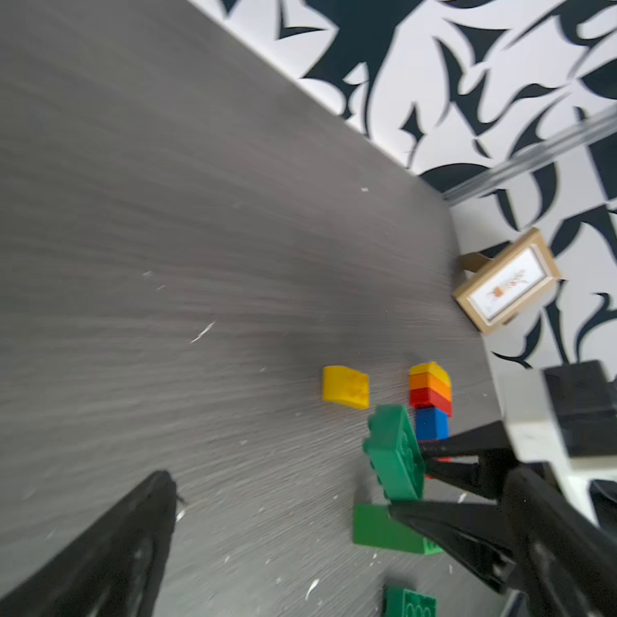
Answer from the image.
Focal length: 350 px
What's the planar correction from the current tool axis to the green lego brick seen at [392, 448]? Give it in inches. Right by 1.4 in, down by 3.1 in
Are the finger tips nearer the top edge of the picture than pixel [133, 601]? Yep
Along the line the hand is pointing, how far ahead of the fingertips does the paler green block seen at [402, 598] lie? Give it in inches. Around 4.2 in
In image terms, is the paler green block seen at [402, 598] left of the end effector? Nope
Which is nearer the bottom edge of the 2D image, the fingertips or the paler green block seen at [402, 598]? The paler green block seen at [402, 598]
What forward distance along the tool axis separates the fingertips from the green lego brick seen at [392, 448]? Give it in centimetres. Around 8.3 cm
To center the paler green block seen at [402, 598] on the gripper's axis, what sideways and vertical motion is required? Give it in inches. Right by 2.5 in, down by 11.6 in
